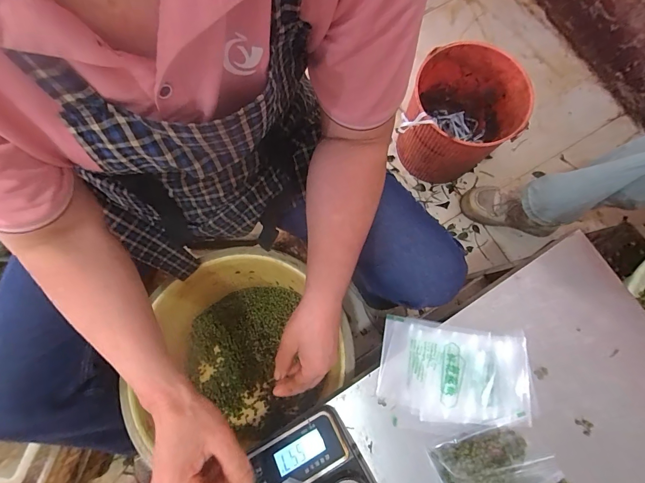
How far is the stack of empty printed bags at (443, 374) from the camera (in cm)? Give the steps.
Edge pixels: (377, 377), (530, 377)
True size: about 19.6 cm
Apparent size = 530 - 377 = 153 px
Focal length: about 340 px
Depth = focal length * true size / apparent size = 340 * 19.6 / 153 = 43.6 cm
